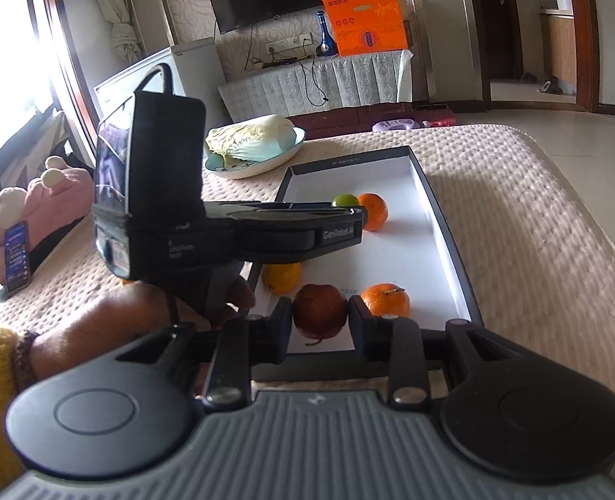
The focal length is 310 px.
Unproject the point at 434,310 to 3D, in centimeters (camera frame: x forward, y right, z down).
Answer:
(24.1, 10.3, 5.1)

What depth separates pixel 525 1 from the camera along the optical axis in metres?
1.856

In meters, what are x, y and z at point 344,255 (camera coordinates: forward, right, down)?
(0.321, 0.037, 0.006)

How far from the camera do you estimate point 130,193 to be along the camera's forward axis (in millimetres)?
107

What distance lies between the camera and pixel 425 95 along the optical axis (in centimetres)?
187.3

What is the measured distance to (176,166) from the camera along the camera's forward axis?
118 mm

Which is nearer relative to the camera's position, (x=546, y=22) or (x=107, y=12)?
(x=107, y=12)

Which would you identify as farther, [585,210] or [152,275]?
[585,210]

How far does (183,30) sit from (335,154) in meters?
2.396

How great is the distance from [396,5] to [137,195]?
1.738m

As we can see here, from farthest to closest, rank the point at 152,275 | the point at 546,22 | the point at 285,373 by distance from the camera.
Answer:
1. the point at 546,22
2. the point at 285,373
3. the point at 152,275

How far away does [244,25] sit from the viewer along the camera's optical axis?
1824mm

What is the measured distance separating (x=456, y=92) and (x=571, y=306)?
2124mm

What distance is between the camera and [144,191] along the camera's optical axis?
0.110 meters

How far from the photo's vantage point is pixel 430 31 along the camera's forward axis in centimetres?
157.4

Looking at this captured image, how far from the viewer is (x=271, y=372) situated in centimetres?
21.7

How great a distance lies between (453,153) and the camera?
0.445 metres

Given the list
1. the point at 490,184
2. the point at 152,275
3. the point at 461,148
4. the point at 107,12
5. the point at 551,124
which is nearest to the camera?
the point at 152,275

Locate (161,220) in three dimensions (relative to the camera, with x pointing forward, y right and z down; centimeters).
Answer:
(11.7, -5.9, -1.1)

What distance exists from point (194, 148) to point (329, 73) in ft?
5.870

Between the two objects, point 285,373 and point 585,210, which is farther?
point 585,210

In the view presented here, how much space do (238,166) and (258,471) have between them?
2.015ft

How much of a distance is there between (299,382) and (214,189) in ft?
1.387
